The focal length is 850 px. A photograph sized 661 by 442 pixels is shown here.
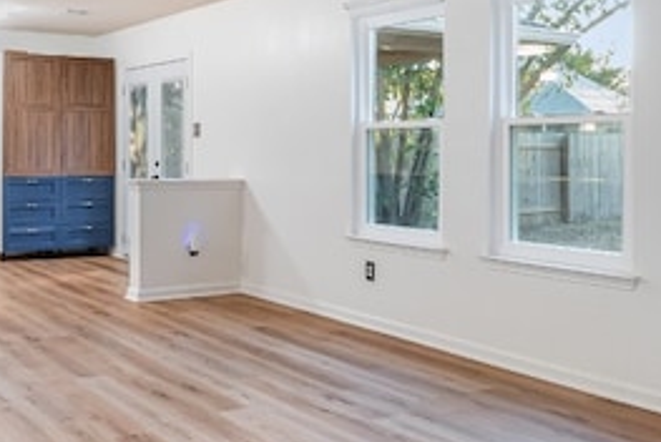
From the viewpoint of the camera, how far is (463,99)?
5111 mm

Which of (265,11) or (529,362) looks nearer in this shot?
(529,362)

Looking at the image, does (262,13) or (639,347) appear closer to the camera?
(639,347)

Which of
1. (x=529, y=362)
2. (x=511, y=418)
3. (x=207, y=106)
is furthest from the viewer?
(x=207, y=106)

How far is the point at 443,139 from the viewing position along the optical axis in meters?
5.27

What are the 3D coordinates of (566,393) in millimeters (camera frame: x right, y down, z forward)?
(1147, 847, 4494)

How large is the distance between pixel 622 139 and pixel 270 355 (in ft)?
7.26

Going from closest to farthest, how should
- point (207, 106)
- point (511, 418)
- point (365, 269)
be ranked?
point (511, 418) < point (365, 269) < point (207, 106)

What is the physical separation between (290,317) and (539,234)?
1971mm

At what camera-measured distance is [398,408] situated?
13.4 ft

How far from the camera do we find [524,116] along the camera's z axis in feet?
16.1

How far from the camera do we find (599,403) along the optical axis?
435cm

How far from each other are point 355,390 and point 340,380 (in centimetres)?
19

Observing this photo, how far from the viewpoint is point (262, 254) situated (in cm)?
682

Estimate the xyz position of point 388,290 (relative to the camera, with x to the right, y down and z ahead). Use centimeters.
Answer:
(35, 44, 569)

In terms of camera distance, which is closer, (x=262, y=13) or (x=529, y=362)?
(x=529, y=362)

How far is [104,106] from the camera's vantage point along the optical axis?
8.90 metres

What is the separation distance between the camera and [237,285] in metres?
7.04

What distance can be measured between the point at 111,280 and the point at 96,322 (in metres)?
1.85

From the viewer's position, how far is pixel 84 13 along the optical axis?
7.72 m

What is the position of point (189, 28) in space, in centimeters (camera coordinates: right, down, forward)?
(-131, -178, 764)

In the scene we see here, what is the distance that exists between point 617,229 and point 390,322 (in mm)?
1689

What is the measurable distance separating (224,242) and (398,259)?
1879mm
